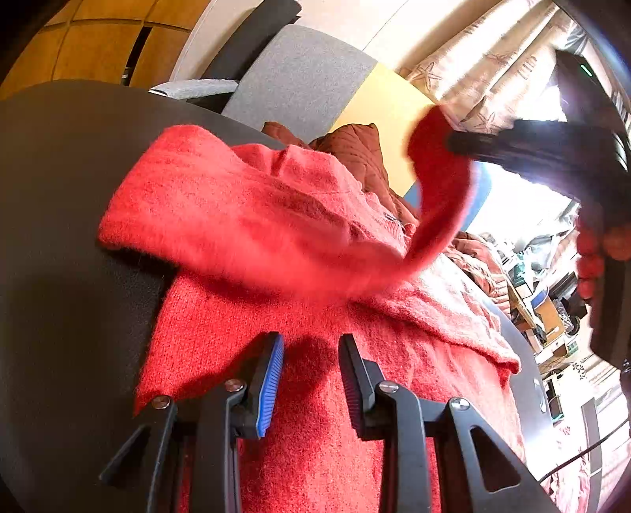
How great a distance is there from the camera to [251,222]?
5.35 inches

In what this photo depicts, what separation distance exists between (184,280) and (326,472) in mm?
115

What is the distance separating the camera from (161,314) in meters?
0.10

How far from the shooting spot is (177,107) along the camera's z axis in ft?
0.84

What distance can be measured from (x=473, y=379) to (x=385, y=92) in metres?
0.91

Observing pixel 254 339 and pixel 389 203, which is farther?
pixel 389 203

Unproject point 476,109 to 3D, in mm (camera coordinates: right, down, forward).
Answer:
(677, -678, 640)

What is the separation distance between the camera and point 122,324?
8.5 centimetres

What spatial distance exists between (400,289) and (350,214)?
0.09 m

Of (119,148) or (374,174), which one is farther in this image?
(374,174)

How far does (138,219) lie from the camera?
9.3cm

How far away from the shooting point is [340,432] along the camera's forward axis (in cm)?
10.1

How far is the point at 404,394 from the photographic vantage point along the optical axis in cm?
7.1

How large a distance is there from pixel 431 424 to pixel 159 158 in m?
0.19

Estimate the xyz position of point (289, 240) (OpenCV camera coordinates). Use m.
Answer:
(-0.013, -0.021, 0.144)

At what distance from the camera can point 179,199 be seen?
110 millimetres

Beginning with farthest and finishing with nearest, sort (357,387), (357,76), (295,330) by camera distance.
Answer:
1. (357,76)
2. (295,330)
3. (357,387)
